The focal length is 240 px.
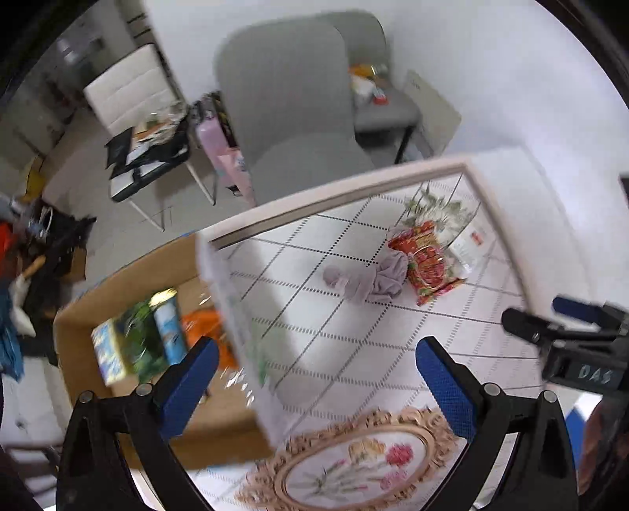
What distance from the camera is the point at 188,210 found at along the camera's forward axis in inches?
46.84

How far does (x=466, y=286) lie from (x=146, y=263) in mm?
468

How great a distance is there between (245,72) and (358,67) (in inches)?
24.85

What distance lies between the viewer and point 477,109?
0.540m

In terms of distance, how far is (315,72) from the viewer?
528 mm

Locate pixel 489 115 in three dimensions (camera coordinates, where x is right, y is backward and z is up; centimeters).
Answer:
(55.5, -50.5, 48.7)

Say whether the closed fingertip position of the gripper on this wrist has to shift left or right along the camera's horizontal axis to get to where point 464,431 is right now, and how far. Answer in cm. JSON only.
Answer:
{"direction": "right", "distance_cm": 5.3}

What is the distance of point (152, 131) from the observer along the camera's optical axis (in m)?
0.783

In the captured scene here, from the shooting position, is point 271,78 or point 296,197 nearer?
point 296,197

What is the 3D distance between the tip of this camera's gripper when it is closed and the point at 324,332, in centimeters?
20.5

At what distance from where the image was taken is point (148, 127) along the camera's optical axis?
78.5 centimetres

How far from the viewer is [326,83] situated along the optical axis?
571mm

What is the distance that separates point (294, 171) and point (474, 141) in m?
0.652

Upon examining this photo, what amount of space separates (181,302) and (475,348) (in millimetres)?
474

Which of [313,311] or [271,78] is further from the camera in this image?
[271,78]

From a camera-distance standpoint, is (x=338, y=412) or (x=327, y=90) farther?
(x=327, y=90)

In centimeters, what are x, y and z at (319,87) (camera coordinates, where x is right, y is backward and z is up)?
(0.8, -57.8, 54.0)

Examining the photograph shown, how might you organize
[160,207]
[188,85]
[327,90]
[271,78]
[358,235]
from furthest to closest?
[160,207] → [188,85] → [327,90] → [271,78] → [358,235]

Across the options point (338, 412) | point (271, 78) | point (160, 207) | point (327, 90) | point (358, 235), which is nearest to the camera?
point (338, 412)

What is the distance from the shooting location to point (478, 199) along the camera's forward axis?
38.3 centimetres

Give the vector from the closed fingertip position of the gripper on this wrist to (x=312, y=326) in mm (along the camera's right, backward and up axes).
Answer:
(-5, -199, -47)

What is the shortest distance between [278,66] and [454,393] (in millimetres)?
745

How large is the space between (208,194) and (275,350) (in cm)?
106.6

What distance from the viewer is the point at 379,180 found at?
0.389 metres

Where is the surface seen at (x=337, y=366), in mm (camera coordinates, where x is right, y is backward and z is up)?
(29, -315, -137)

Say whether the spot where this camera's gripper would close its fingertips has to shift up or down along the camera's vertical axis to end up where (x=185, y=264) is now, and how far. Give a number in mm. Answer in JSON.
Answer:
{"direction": "up", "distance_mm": 39}

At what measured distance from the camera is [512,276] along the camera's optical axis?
343 mm
